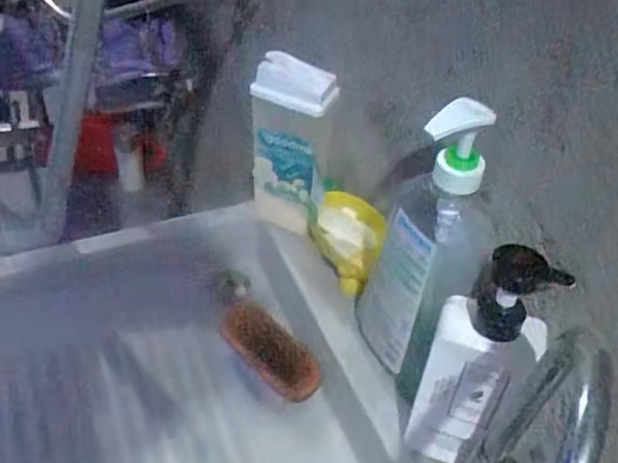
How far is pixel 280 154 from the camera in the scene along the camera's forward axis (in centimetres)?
67.1

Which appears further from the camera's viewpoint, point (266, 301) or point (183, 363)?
point (266, 301)

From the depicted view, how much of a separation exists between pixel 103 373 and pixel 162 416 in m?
0.081

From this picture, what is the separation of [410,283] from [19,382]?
0.425 metres

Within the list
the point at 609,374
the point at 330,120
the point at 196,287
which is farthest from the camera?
the point at 196,287

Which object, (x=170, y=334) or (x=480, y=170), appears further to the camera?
(x=170, y=334)

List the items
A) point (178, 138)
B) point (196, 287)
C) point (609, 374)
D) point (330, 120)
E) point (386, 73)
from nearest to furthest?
point (609, 374)
point (386, 73)
point (330, 120)
point (196, 287)
point (178, 138)

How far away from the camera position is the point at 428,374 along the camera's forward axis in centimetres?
48.5

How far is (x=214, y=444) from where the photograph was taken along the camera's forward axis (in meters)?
0.630

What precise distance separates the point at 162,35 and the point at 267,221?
401mm

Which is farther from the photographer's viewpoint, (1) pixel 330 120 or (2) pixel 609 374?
(1) pixel 330 120

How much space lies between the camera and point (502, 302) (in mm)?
439

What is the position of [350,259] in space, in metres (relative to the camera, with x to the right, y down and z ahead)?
(0.043, 0.029, 0.649)

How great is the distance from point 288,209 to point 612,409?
412 mm

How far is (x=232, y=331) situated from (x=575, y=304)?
0.387m

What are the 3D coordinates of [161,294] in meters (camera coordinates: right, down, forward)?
(-0.177, 0.076, 0.736)

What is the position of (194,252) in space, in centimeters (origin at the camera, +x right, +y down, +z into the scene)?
(-14.4, 2.6, 77.6)

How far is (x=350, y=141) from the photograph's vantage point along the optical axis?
689mm

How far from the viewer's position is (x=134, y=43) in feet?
3.223

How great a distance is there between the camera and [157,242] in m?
0.753

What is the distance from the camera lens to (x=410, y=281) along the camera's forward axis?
0.510 metres

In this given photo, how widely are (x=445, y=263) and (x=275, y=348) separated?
9.25 inches

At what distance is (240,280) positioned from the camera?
0.794 metres
